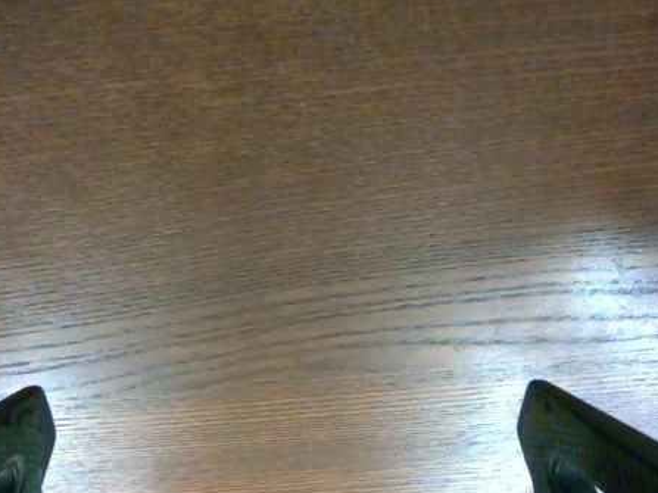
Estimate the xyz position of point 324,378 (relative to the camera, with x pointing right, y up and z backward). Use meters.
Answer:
(-0.002, -0.053, -0.191)

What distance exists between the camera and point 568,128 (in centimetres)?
16.0

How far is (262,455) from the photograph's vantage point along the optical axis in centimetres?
20.4

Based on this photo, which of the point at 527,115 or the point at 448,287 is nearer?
the point at 527,115

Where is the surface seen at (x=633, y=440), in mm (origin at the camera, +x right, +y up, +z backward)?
(44, -28, -73)

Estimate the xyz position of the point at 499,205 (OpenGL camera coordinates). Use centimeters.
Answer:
(5.8, 1.4, -16.9)

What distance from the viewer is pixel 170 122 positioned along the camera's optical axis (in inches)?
5.77

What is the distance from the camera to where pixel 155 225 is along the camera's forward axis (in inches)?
6.27

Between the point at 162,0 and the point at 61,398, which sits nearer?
the point at 162,0

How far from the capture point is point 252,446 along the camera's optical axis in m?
0.201

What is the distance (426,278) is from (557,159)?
0.059m

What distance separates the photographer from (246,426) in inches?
7.74

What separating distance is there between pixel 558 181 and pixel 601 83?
0.033m

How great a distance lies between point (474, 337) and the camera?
19.0 centimetres

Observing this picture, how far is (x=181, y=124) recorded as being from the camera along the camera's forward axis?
0.483 ft

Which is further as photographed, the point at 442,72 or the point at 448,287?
the point at 448,287

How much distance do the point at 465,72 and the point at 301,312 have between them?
0.322ft

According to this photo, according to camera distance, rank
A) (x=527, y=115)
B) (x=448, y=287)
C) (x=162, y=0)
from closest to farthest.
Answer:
(x=162, y=0) → (x=527, y=115) → (x=448, y=287)

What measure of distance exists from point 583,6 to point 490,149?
0.156 ft

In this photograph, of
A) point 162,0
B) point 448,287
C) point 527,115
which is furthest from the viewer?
point 448,287

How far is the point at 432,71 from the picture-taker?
0.489 feet

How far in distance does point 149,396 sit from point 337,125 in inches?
5.05

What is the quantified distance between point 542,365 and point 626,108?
10.0cm
